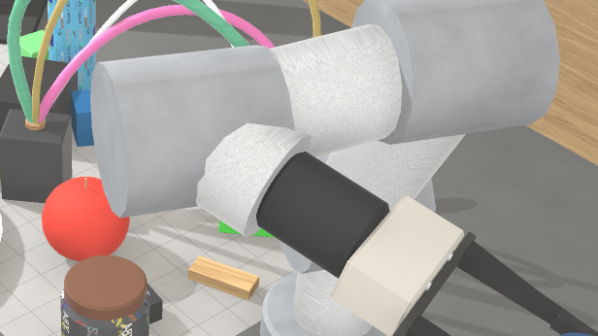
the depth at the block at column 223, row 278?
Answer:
114.2 cm
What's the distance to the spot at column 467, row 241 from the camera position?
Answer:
77.2 cm
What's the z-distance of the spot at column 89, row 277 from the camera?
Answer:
100.1 cm
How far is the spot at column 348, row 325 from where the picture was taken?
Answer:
104.9 cm
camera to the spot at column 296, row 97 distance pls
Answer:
75.4 cm
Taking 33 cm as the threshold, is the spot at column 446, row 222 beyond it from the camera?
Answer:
yep
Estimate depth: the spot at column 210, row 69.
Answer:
74.5 cm
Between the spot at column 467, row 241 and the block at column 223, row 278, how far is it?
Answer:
41.5 cm
